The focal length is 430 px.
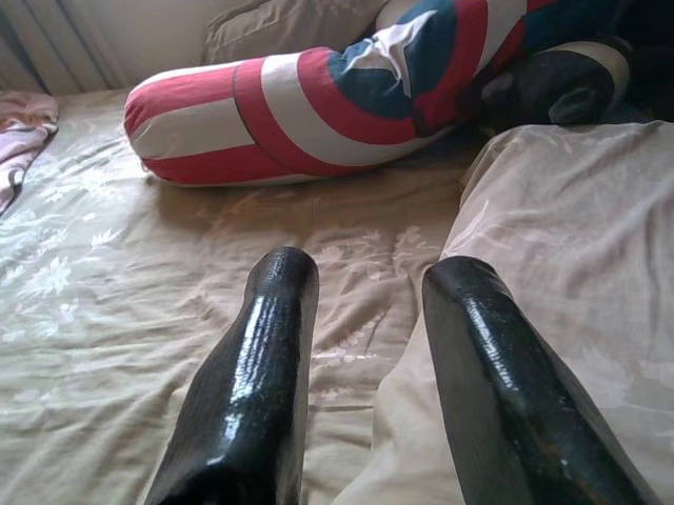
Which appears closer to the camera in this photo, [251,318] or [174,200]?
[251,318]

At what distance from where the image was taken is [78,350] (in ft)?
1.735

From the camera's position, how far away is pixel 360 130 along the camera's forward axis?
65.4cm

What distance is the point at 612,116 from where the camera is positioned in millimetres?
625

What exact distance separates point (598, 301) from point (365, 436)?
0.782ft

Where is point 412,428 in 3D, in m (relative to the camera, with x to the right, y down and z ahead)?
(0.048, 0.122, 0.292)

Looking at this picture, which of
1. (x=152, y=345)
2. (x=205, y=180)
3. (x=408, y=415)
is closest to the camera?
(x=408, y=415)

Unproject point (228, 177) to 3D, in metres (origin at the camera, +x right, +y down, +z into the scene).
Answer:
(-0.199, -0.131, 0.727)

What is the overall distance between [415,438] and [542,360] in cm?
24.6

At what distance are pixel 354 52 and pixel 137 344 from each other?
532mm

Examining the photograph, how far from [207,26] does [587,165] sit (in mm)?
1111

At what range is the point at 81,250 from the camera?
2.280 feet

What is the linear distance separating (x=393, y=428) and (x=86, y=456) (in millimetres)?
324

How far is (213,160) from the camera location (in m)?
0.701

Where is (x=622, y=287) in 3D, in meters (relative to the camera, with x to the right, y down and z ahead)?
(0.233, 0.029, 0.350)

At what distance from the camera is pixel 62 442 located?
0.433 meters

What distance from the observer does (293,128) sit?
0.654m

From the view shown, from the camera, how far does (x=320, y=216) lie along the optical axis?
683 millimetres

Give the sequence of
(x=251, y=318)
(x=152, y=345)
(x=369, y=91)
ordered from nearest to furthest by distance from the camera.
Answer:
(x=251, y=318)
(x=152, y=345)
(x=369, y=91)

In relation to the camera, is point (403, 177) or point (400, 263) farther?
point (403, 177)

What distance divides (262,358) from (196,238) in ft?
2.181

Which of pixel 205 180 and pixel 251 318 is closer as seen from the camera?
pixel 251 318

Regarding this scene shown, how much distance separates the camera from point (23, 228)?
0.765 metres
